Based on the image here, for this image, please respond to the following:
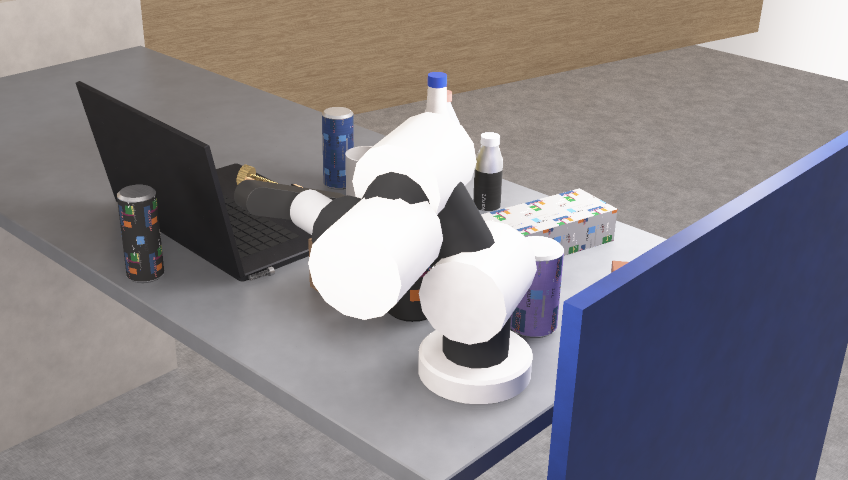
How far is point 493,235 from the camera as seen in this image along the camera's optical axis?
1245 millimetres

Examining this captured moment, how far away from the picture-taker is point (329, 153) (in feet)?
5.817

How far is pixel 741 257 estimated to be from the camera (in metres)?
1.109

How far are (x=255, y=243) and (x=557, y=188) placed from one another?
105.30 inches

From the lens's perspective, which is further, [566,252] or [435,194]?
[566,252]

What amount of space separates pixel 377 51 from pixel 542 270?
11.720ft

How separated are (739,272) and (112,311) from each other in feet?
6.517

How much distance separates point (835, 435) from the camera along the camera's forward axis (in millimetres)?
2750

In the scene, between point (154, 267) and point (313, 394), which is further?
point (154, 267)

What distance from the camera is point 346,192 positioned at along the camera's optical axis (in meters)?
1.740

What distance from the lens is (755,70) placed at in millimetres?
5572

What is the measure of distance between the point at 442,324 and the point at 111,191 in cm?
79.9

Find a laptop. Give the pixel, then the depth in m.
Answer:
(188, 189), 1.483 m

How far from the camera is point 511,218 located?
1.586 m

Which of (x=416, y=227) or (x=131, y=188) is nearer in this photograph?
(x=416, y=227)

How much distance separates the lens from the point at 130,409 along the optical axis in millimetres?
2788

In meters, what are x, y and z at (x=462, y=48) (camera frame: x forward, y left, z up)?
(5.048, -0.185, 0.920)

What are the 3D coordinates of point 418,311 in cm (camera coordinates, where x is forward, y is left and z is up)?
(140.7, 0.7, -9.6)
